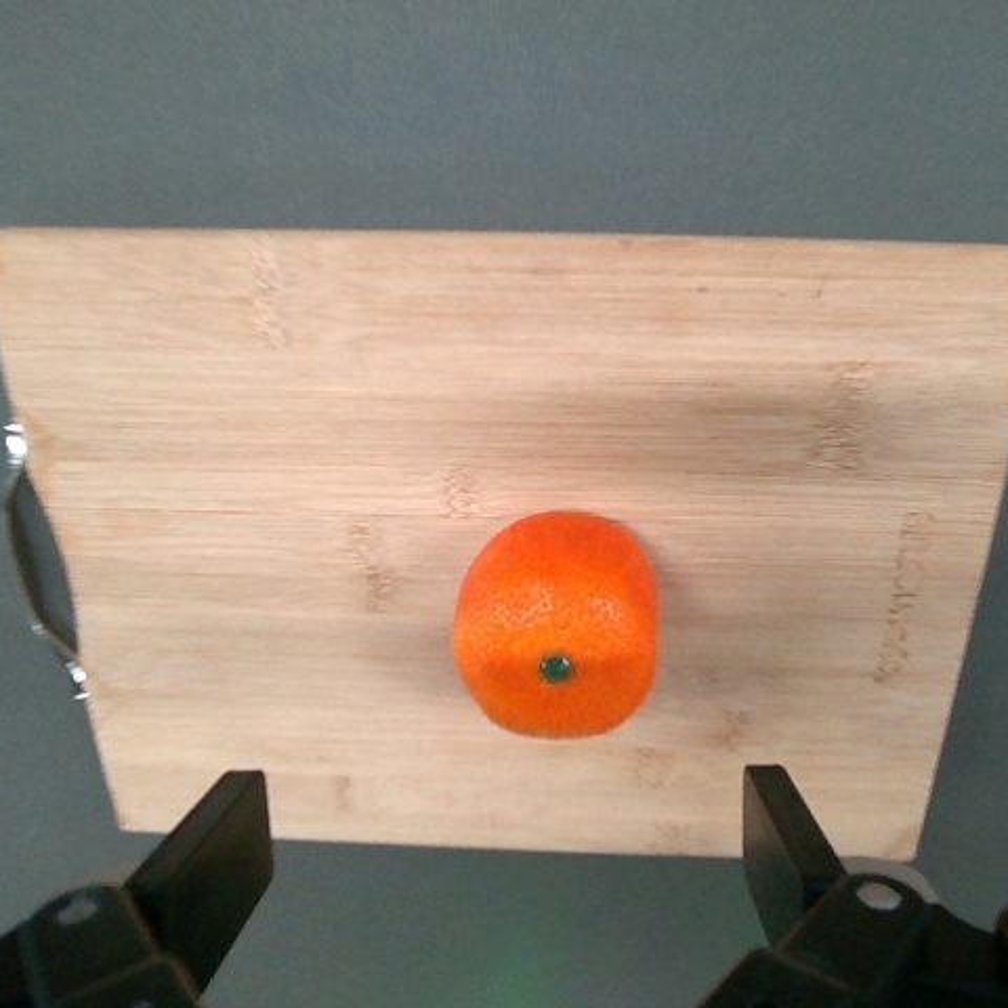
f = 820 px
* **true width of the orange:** 6 centimetres
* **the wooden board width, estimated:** 32 centimetres
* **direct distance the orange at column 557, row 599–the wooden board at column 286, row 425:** 11 centimetres
